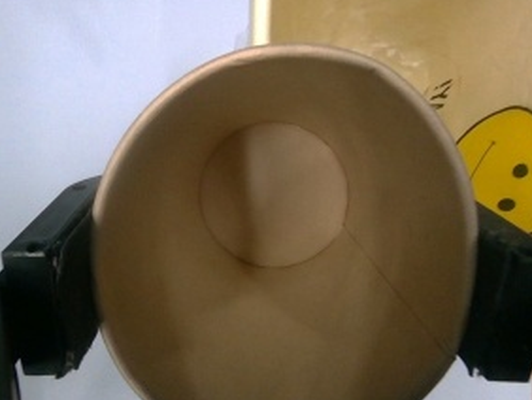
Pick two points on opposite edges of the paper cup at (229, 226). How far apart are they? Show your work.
True size ≈ 6.4 cm
Opposite edges: (95, 226), (476, 226)
Size in pixels = 476 − 95 = 381 px
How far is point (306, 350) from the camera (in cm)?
9.3
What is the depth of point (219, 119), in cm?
9.5
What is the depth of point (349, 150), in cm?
10.3
